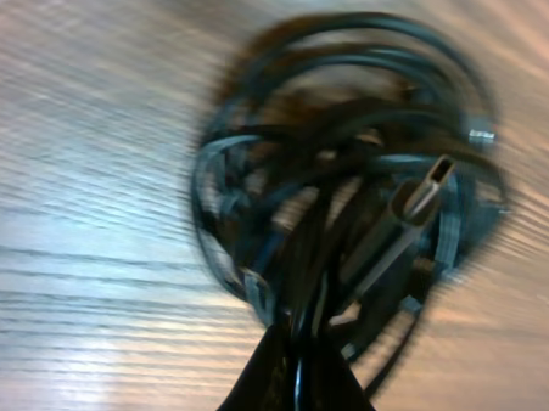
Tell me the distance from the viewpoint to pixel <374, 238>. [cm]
Roughly 10.5 cm
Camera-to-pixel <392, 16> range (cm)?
Roughly 12.4 cm
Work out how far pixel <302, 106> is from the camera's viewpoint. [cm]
Roughly 13.5 cm
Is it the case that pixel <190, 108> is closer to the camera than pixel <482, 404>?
Yes
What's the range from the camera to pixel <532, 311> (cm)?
Roughly 20.7 cm
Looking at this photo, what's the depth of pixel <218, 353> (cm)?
Roughly 19.2 cm
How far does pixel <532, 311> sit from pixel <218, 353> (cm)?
Roughly 17.1 cm
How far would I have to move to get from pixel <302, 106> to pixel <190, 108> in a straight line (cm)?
Roughly 3.7 cm
